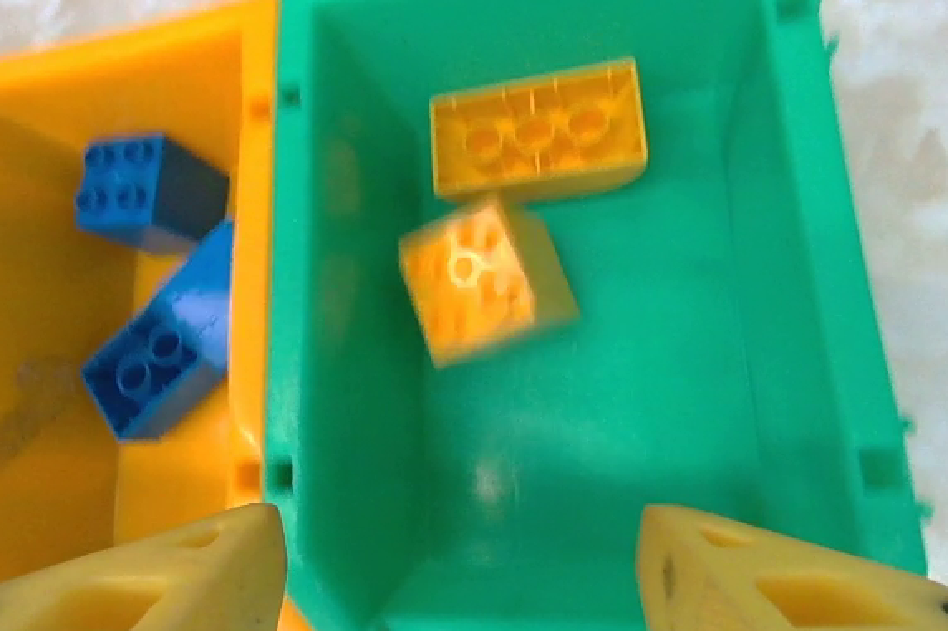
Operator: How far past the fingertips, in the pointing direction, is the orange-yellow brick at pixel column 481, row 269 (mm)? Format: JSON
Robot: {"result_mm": 89}
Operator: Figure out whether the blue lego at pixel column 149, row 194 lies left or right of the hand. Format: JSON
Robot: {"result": "left"}
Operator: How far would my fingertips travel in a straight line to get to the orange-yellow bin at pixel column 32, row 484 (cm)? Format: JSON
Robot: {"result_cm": 18.0}
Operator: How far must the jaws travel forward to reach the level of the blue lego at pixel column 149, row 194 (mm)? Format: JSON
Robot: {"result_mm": 138}
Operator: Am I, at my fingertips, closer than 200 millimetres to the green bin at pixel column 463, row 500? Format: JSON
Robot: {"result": true}
